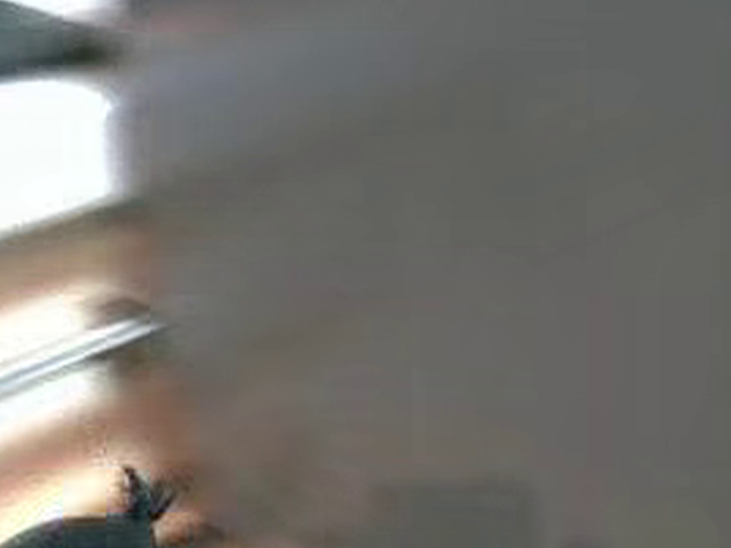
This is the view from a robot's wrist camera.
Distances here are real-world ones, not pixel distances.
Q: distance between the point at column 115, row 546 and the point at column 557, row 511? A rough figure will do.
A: 267 mm.
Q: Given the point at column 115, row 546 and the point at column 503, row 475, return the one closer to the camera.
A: The point at column 115, row 546.
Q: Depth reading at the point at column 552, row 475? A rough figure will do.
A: 334 mm.
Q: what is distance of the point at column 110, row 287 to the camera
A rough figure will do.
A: 431 mm.
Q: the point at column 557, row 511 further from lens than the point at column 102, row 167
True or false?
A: False.
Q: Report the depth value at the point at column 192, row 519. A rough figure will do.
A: 483 mm.
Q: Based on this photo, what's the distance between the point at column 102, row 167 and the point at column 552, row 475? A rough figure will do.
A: 196 mm.
